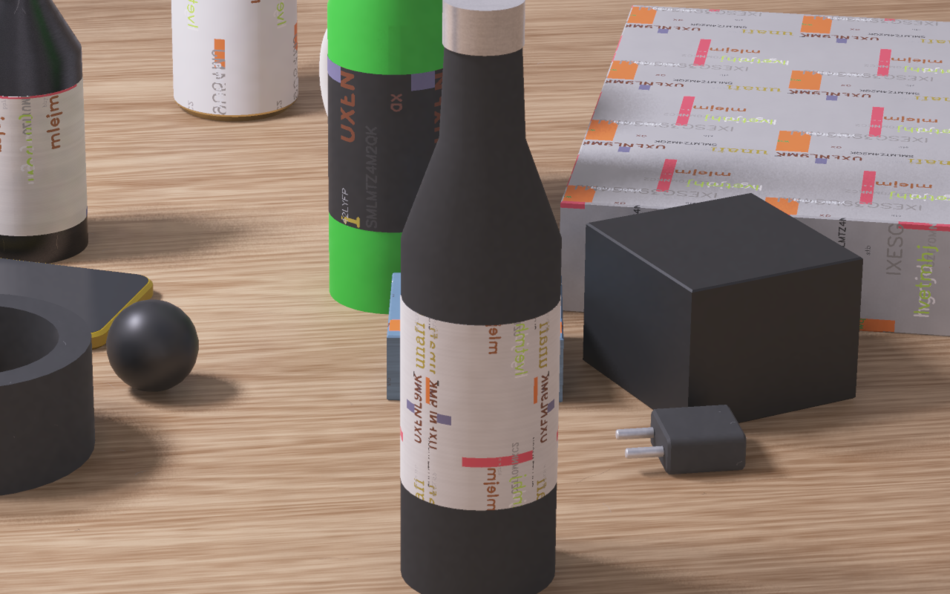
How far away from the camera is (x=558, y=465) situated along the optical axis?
144.1 centimetres

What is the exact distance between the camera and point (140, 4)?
2024 millimetres

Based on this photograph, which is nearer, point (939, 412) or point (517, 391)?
point (517, 391)

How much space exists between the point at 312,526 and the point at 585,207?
0.845 feet

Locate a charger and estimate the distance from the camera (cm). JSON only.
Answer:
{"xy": [691, 439], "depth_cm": 142.7}

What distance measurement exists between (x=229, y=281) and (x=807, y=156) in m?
0.28

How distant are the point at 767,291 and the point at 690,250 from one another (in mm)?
43

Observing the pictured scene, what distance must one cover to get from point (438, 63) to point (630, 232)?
12.3 centimetres

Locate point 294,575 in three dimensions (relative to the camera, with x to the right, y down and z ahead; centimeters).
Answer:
(-7.0, 10.7, 134.6)

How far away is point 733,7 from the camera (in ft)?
6.66

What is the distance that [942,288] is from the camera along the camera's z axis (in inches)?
61.56

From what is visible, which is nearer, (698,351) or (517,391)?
(517,391)

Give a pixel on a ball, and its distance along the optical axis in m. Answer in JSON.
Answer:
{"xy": [152, 345], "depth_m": 1.483}

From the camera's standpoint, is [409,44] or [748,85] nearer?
[409,44]

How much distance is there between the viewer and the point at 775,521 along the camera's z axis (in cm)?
139.4

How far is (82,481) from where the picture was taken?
4.666 ft

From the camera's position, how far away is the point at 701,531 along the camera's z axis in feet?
4.54

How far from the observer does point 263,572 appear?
1347 mm

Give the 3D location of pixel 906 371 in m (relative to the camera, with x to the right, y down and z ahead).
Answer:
(0.190, 0.033, 1.535)
